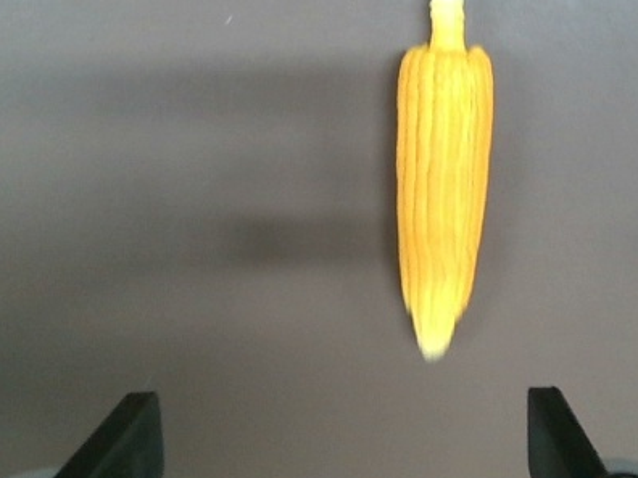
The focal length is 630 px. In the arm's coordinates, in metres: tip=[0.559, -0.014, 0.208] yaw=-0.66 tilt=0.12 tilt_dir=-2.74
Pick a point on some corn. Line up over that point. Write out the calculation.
Corn: at (445, 82)
Spot straight below the gripper: (386, 194)
Error right in the picture ≈ 0.031 m
Error up in the picture ≈ 0.069 m
Picture right, in the arm's axes = (cos(yaw), sin(yaw)) = (cos(-0.66), sin(-0.66)) = (0.790, -0.613)
Picture up, in the arm's axes = (-sin(yaw), cos(yaw)) = (0.613, 0.790)
Move = error right × picture right + error up × picture up = 0.031 × (0.790, -0.613) + 0.069 × (0.613, 0.790) = (0.067, 0.036) m
Target = tip + move = (0.559, -0.014) + (0.067, 0.036) = (0.626, 0.022) m
Distance to move = √(0.067² + 0.036²) = 0.076 m
Already lined up (within 0.02 m)? 0.076 ≥ 0.02, so no
